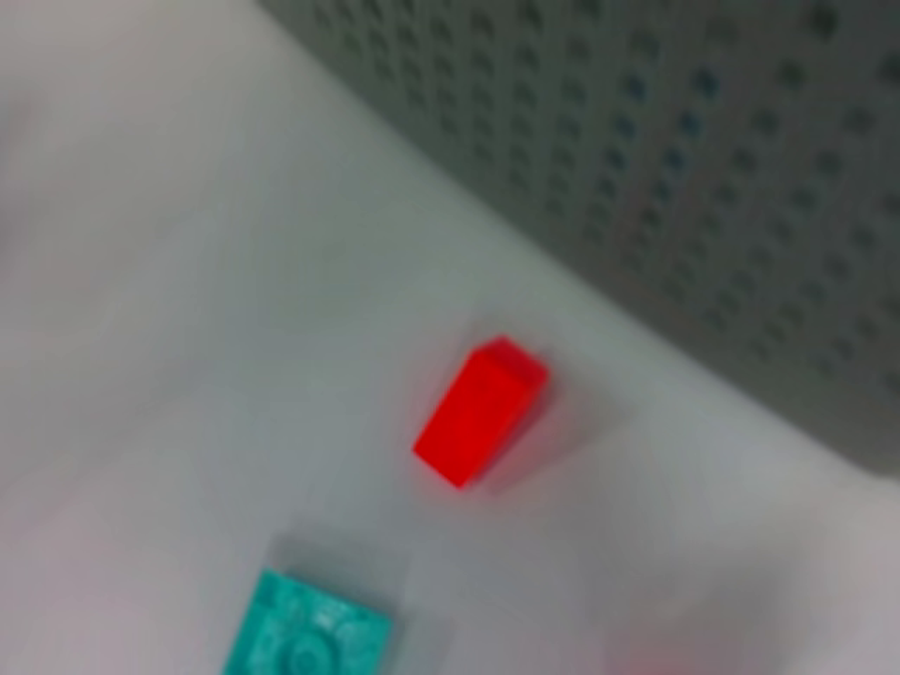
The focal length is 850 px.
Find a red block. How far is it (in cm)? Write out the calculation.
Location: (481, 411)
Edge pixels: (441, 473), (521, 348)
Apparent size = √((521 - 441)² + (473 - 348)²) = 148 px
Physical size ≈ 3.6 cm
Depth = focal length · physical size / apparent size = 850 · 3.6 / 148 = 20.7 cm
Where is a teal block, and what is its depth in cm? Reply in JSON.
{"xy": [307, 634], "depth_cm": 19.5}
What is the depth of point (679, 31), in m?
0.11
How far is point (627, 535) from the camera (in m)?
0.20
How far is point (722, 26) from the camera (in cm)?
10.1
